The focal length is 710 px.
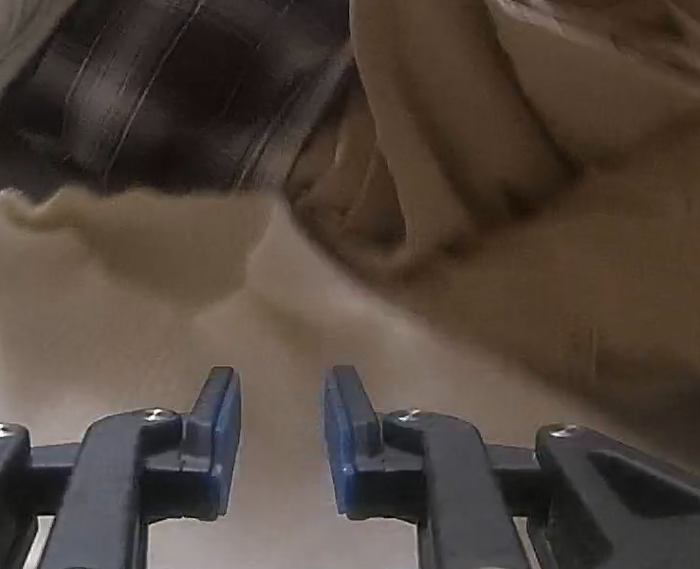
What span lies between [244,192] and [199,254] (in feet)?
0.10

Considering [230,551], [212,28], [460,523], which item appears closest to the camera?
[460,523]

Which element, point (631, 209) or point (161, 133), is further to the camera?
point (161, 133)

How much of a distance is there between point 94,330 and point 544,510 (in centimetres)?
17.9

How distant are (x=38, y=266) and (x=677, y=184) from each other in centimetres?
22.4

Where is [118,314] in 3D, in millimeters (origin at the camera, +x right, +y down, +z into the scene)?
(-77, 11, 228)

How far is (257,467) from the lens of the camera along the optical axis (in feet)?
0.62

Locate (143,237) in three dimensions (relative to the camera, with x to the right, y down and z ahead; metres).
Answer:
(-0.072, -0.016, 0.238)

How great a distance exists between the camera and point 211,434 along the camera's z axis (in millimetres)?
96

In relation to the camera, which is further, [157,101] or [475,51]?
[157,101]

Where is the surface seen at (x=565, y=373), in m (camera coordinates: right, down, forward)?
(0.069, 0.029, 0.218)

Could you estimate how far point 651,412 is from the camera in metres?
0.22

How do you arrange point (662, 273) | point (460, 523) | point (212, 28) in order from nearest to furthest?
point (460, 523) < point (662, 273) < point (212, 28)

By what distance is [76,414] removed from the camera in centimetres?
20.2

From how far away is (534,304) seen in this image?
0.725 ft

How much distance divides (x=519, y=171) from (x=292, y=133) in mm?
81

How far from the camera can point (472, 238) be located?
0.763ft

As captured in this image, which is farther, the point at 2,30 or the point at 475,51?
the point at 2,30

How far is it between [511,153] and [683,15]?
0.252 ft

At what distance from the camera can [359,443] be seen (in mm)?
97

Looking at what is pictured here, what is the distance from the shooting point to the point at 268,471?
0.617 feet

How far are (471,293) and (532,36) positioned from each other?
8.4cm

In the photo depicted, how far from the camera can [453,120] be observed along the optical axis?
8.85 inches
